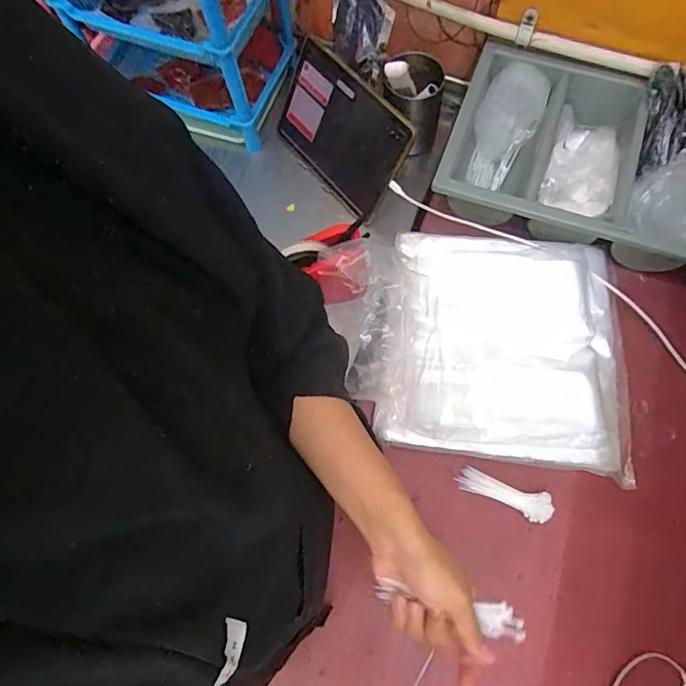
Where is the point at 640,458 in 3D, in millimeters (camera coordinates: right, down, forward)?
(381, 147, 635)

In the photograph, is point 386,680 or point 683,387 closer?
point 386,680

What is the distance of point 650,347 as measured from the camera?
2.227 feet

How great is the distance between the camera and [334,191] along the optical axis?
0.828 meters

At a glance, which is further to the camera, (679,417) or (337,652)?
(679,417)

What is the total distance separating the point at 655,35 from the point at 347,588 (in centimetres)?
87.0

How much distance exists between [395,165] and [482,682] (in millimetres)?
671

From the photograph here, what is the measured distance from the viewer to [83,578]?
0.204 m

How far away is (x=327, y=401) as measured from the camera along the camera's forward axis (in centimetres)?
42.6

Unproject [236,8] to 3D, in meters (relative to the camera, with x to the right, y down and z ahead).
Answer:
(-0.168, -0.527, 0.782)

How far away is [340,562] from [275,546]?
11.44 inches

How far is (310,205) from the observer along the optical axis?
2.839 ft

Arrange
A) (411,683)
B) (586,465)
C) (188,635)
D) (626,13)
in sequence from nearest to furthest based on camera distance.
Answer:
(188,635), (411,683), (586,465), (626,13)

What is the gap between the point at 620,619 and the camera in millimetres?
562

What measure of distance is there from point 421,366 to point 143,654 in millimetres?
477

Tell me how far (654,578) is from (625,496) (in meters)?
0.092

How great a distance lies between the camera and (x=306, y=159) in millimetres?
851

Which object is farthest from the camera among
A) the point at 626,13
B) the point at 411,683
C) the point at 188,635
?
the point at 626,13

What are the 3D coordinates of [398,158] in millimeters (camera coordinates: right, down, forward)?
(81, -271, 728)

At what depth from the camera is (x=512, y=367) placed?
2.061 feet

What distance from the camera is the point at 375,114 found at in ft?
2.367

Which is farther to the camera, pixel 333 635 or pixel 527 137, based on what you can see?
pixel 527 137

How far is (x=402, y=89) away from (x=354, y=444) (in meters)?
0.576
